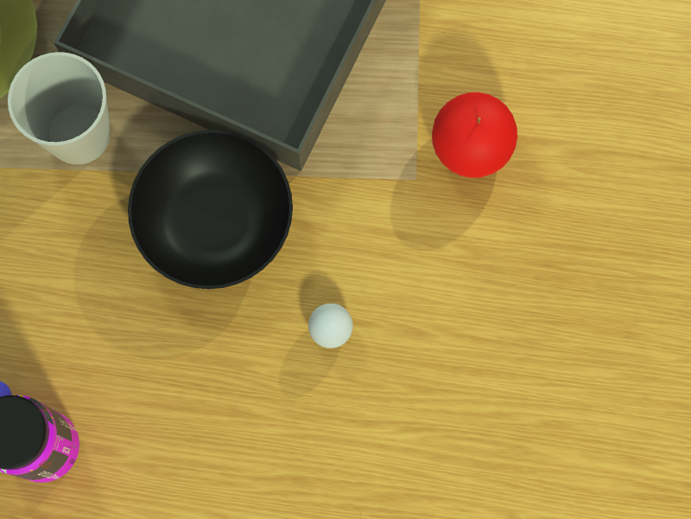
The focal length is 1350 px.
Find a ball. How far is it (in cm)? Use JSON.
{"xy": [330, 325], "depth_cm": 118.0}
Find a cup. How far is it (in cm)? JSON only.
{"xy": [61, 106], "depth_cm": 125.6}
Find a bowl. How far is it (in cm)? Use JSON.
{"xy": [210, 209], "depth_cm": 123.9}
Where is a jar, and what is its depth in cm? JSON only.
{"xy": [35, 439], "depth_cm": 106.6}
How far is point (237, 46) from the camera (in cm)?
127.7
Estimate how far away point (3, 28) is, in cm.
127.9
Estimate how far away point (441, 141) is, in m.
1.20
